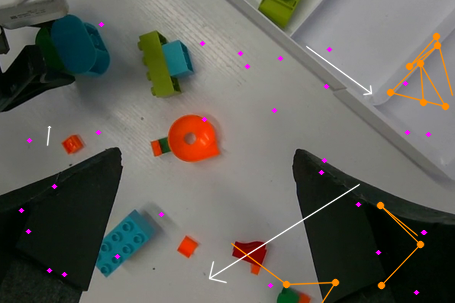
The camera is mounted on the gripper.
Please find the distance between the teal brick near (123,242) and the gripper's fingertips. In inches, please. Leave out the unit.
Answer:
8.0
